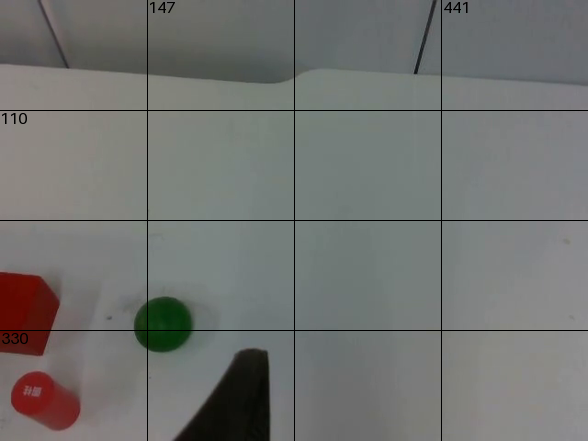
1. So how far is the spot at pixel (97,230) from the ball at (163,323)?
13.7 cm
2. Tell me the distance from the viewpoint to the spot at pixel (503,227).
52.7 cm
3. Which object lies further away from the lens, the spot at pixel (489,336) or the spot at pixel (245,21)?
the spot at pixel (245,21)
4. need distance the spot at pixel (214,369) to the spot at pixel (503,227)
29.4 cm
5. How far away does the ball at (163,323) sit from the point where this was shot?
43.3 cm
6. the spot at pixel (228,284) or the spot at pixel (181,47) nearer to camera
the spot at pixel (228,284)
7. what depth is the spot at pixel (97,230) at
51.7 cm
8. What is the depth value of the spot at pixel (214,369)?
45.1 cm
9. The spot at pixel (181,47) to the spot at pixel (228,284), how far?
29.2 cm
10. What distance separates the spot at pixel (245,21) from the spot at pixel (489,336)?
39.1 cm
